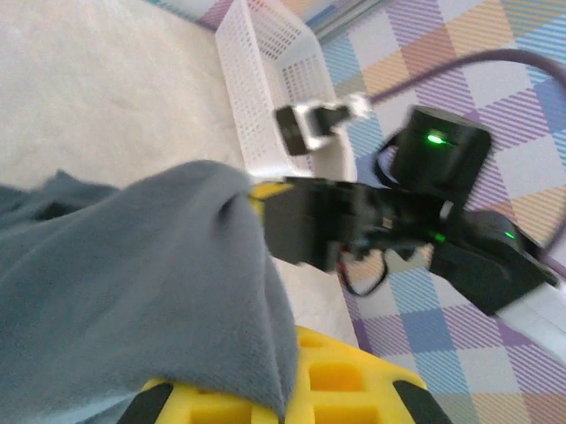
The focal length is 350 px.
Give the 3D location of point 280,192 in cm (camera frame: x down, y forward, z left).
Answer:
(-1.4, 23.7, -0.2)

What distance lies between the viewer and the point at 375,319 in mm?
772

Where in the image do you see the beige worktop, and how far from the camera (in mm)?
(89,88), 397 mm

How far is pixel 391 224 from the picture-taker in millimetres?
282

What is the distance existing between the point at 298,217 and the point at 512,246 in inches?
6.58

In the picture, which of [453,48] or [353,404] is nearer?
[353,404]

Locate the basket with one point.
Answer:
(266, 79)

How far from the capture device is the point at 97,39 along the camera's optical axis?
1.395 feet

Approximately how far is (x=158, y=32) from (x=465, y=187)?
48.0 centimetres

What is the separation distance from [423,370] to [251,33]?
2.384 ft

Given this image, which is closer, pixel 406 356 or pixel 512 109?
pixel 512 109

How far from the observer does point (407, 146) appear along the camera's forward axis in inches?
10.74

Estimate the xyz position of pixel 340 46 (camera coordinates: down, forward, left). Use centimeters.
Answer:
(-37.0, 76.5, -13.7)

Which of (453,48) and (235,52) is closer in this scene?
(235,52)

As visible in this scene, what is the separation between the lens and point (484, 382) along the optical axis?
0.67m

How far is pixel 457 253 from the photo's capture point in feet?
0.87

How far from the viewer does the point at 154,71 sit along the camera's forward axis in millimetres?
486

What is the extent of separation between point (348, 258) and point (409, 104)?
0.56 metres

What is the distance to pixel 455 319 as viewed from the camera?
684mm
